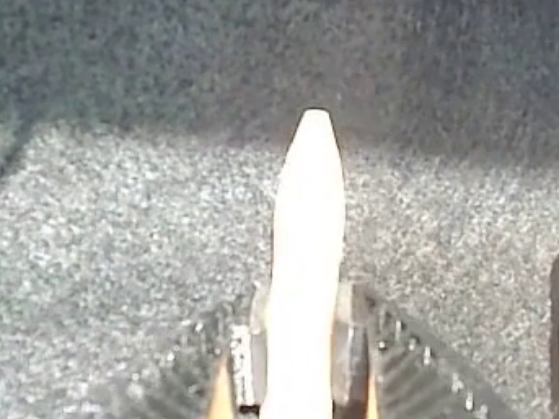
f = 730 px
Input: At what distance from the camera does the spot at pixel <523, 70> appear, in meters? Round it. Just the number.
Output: 0.14
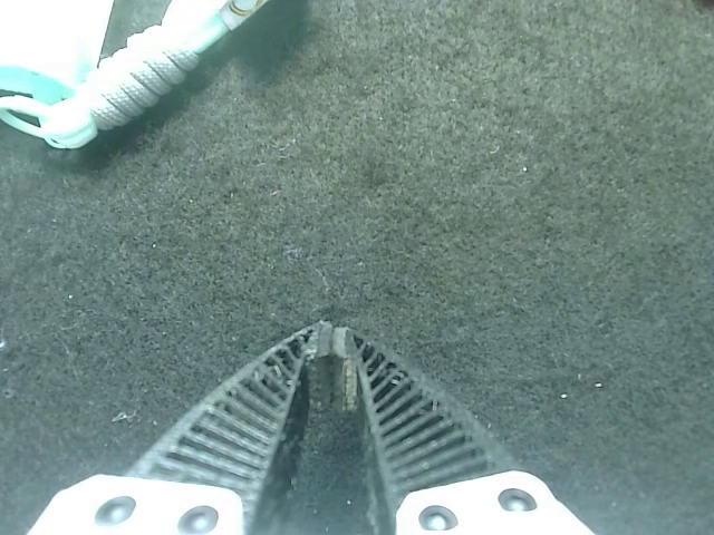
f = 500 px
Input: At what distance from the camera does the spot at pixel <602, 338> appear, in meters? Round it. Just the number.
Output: 0.15
